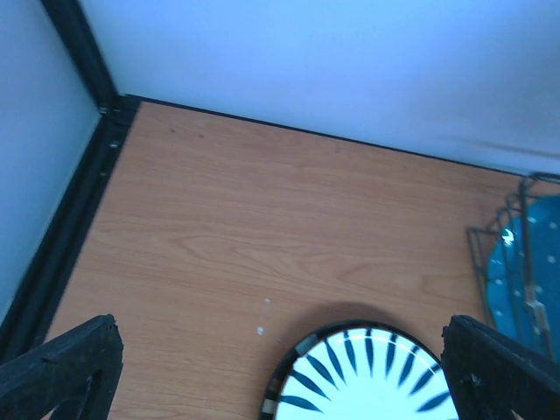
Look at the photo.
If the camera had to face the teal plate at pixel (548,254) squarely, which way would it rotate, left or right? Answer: Right
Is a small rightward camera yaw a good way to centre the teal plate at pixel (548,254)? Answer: Yes
